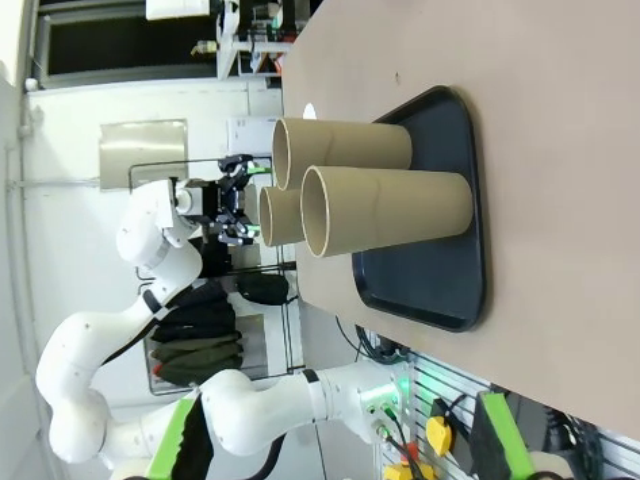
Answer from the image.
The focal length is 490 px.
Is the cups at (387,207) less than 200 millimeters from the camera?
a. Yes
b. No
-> b.
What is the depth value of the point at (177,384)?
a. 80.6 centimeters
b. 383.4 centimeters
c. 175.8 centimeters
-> b.
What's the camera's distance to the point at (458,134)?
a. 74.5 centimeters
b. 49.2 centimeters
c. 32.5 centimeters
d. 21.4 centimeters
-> b.
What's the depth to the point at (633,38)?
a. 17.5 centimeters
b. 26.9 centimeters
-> b.
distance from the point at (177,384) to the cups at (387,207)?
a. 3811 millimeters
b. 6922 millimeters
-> a.
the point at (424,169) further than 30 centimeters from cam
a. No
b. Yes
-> b.
